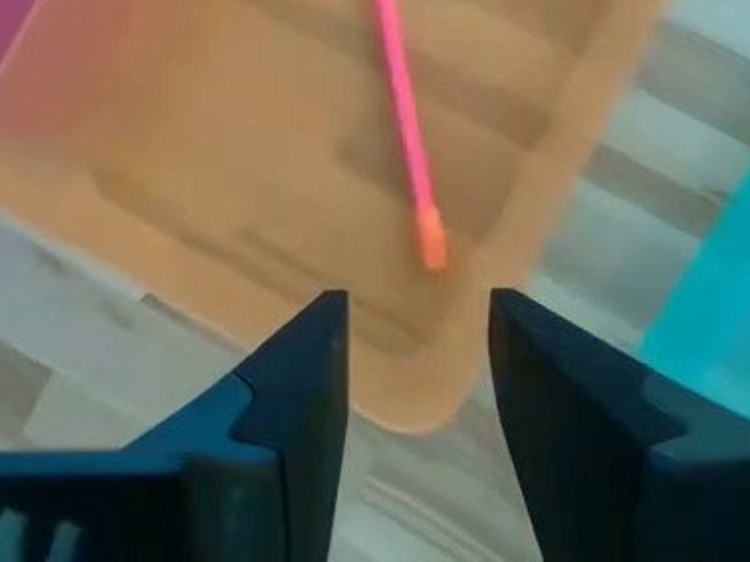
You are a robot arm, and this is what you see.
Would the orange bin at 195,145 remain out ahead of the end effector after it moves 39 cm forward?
No
